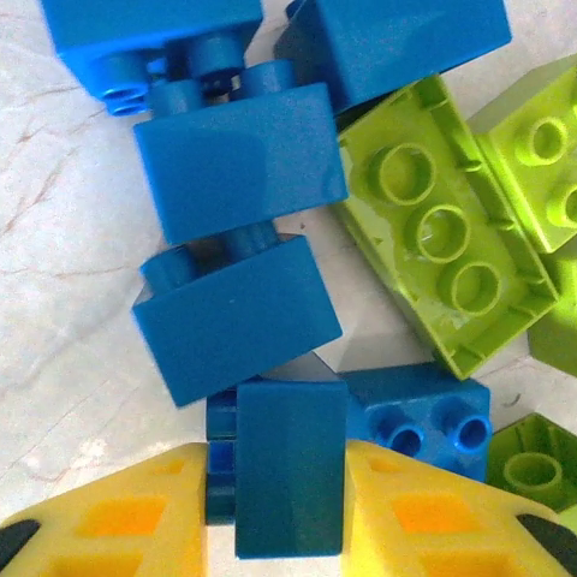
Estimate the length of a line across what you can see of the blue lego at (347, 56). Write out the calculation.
Physical span ≈ 3.8 cm
Edge pixels: (275, 56), (479, 56)
Span in pixels = 479 − 275 = 204 px
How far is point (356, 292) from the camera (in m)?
0.116
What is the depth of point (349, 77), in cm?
7.5
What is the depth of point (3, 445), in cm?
10.5
